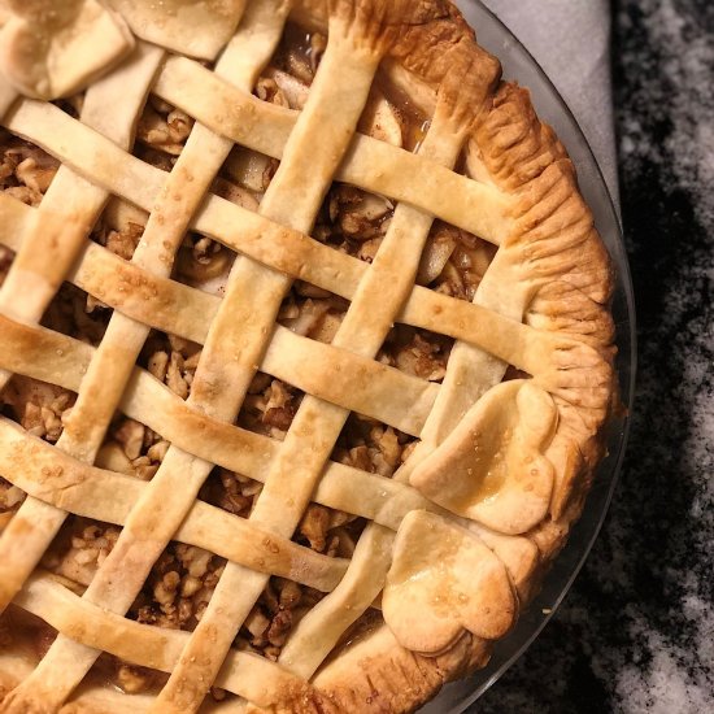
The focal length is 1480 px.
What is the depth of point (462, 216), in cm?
42.0
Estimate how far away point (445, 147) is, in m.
0.42
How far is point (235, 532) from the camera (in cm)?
40.4
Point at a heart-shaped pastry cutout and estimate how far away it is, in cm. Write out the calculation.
Location: (496, 460)
Edges: (464, 516), (539, 387)
Span in pixels = √((539 - 464)² + (516 - 387)²) = 149 px
Physical span ≈ 4.2 cm
Depth = focal length · physical span / span in pixels = 1480 · 4.2 / 149 = 41.7 cm
